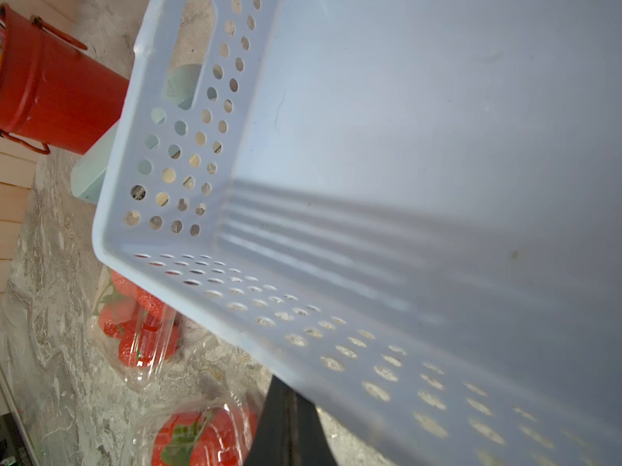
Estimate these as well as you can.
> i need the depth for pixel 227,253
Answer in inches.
7.6 inches
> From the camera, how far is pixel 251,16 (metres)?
0.174 metres
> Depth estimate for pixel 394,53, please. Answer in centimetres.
15.1 centimetres
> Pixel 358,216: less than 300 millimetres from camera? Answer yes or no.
yes
